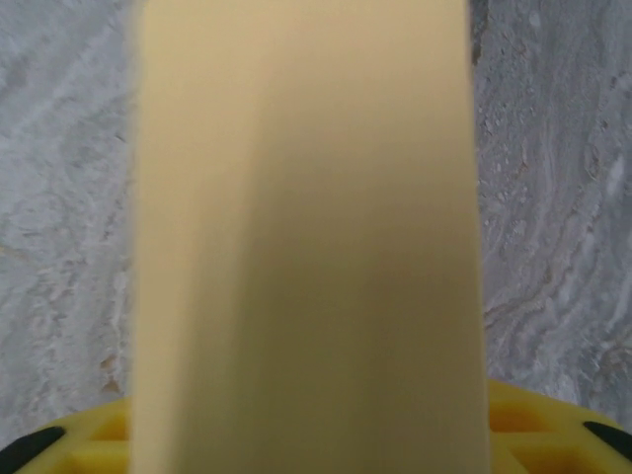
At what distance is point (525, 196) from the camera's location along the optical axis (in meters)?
0.212

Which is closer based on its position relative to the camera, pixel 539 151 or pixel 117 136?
pixel 117 136

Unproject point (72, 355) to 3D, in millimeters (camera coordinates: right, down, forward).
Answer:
(-74, 36, 116)

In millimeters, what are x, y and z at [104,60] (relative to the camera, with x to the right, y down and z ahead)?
(-70, -58, 125)

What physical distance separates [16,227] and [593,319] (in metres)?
0.288

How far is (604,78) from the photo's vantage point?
0.834ft

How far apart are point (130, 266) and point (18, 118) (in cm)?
5.5

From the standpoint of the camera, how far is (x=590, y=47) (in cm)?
24.9

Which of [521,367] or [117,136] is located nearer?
[117,136]

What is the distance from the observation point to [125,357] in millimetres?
122

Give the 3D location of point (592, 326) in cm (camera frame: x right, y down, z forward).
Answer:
(16.6, 5.4, 23.0)

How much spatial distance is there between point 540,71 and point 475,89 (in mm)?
59

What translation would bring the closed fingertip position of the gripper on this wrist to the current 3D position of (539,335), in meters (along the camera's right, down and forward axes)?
(0.120, 0.018, 0.116)

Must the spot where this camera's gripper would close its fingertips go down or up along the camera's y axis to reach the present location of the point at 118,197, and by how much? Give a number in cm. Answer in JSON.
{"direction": "up", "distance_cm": 4.9}

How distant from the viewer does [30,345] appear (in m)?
0.112

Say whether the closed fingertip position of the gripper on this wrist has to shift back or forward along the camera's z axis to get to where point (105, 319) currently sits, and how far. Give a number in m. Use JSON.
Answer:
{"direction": "forward", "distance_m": 0.027}

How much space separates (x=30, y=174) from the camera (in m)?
0.115

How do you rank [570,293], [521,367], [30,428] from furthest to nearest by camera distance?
1. [570,293]
2. [521,367]
3. [30,428]

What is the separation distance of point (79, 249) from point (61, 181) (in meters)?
0.022

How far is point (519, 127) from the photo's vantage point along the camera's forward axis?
214mm

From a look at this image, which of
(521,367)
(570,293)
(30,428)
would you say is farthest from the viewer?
(570,293)

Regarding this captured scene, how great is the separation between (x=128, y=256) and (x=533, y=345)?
20.3 cm

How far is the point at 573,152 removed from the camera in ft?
0.766

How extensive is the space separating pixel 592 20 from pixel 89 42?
297 mm

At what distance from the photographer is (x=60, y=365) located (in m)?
0.115

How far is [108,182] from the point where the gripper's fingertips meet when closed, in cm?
9.2
